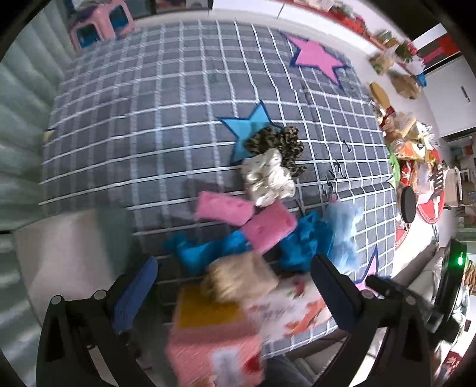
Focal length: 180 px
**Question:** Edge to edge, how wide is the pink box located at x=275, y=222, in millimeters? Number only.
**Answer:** 45

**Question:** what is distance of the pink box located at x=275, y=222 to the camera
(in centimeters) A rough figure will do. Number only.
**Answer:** 24

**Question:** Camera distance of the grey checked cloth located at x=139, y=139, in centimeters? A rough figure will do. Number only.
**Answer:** 24

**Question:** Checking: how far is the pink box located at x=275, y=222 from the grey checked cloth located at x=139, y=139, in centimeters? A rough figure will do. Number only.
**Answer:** 23

